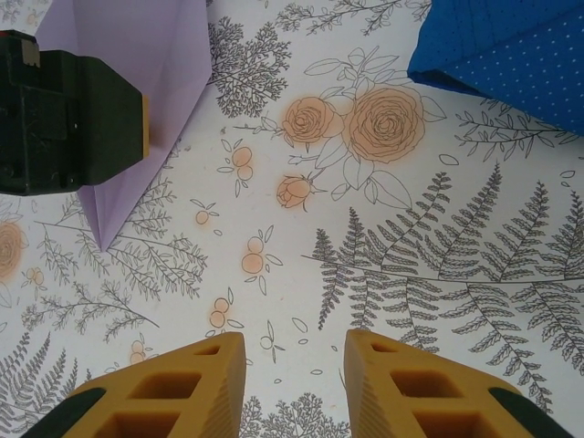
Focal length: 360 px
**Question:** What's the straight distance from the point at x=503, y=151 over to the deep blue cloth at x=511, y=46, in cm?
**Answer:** 4.6 cm

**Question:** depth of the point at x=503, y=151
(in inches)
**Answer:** 6.2 in

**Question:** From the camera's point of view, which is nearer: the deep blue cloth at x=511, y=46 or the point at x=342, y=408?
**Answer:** The deep blue cloth at x=511, y=46

